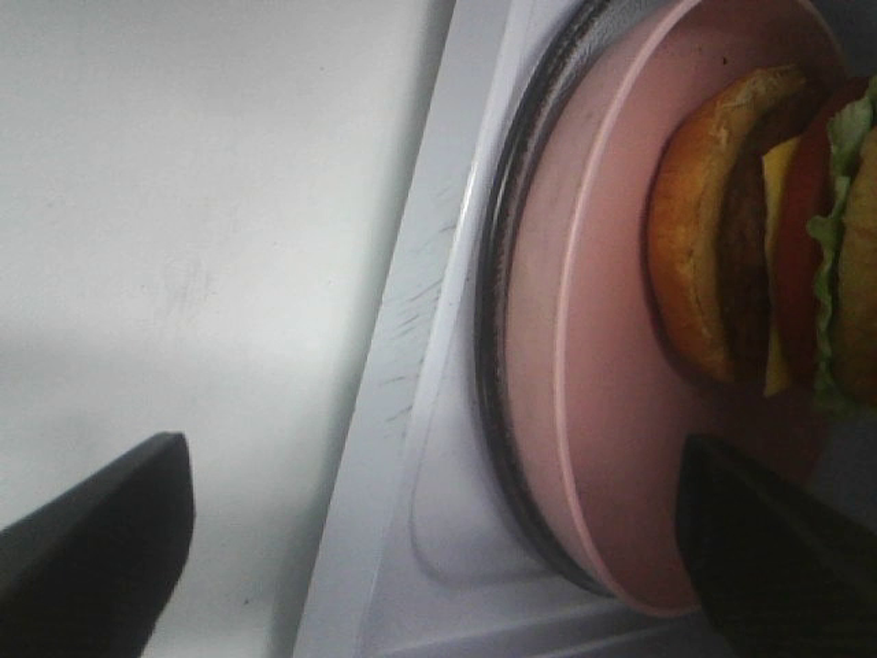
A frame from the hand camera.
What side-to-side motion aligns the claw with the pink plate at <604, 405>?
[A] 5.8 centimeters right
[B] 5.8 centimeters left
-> A
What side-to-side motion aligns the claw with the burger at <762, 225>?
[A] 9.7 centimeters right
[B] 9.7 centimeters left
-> A
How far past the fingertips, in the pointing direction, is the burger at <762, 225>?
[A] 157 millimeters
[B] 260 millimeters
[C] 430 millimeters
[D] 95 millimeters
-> D
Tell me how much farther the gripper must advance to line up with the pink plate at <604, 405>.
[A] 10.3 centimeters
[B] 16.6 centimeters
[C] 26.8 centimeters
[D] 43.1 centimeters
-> A
